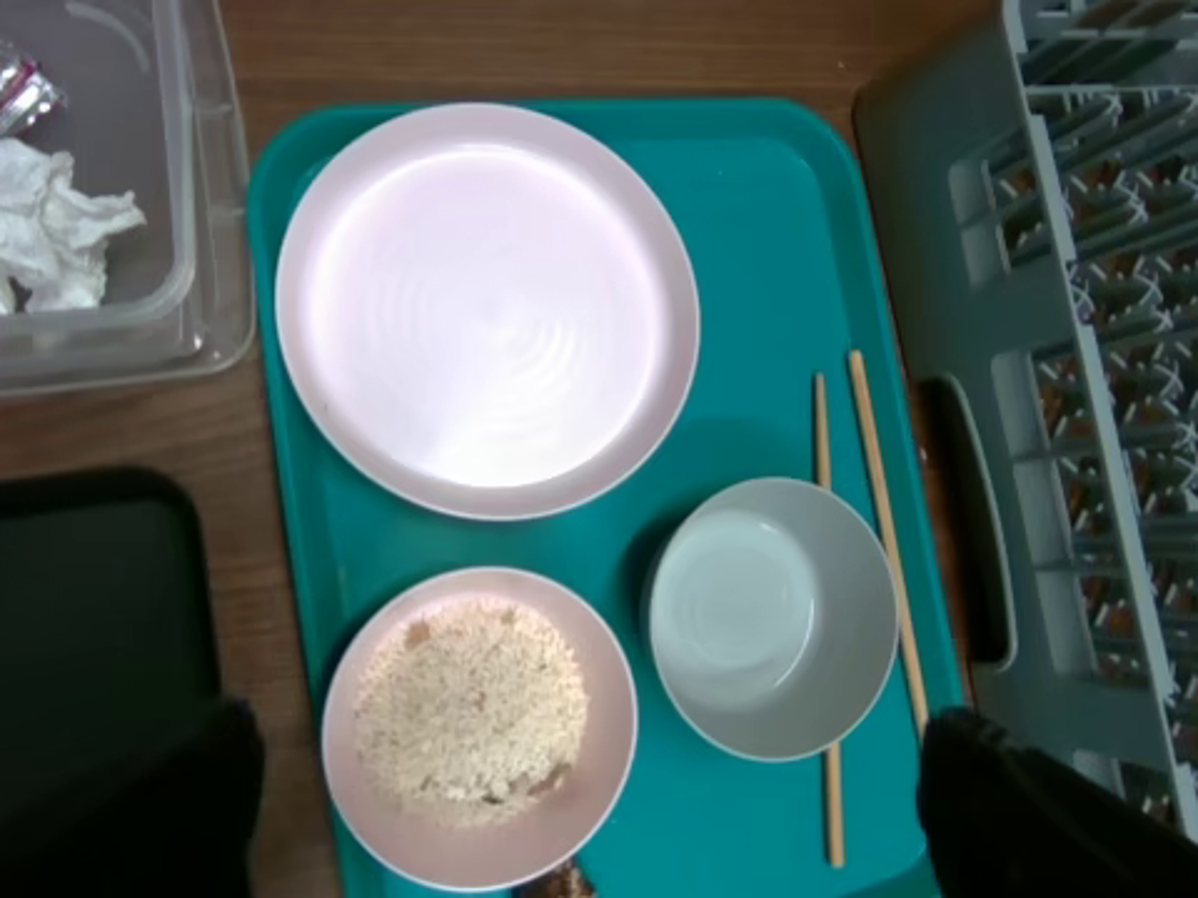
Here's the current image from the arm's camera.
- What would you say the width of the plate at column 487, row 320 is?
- about 0.185m
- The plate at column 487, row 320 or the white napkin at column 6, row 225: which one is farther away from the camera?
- the plate
